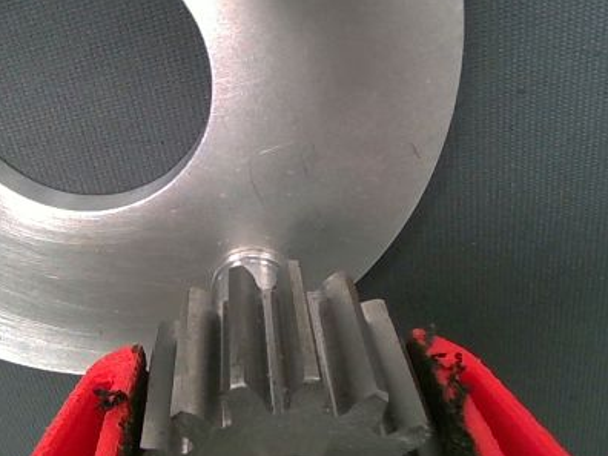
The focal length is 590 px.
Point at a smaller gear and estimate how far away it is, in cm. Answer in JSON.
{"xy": [286, 438], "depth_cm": 7.5}
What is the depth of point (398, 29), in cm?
10.0
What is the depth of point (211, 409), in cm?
7.5
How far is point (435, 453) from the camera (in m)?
0.078
